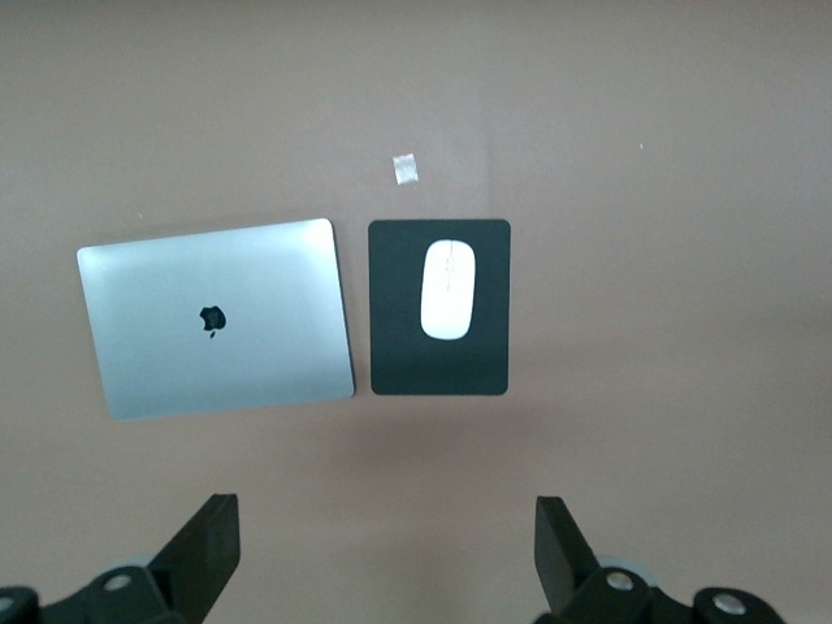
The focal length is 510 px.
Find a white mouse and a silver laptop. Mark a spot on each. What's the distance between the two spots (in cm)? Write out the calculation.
White mouse: pixel (449, 273), depth ≈ 58.3 cm
Silver laptop: pixel (215, 321), depth ≈ 59.4 cm
Difference across the image ≈ 28.1 cm
Depth difference = 59.4 - 58.3 = 1.1 cm
Distance = √(difference across the image² + depth difference²) = √(28.1² + 1.1²) = 28.1 cm
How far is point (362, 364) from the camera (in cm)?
60.2
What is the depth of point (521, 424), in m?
0.607
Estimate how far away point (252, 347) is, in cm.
59.7
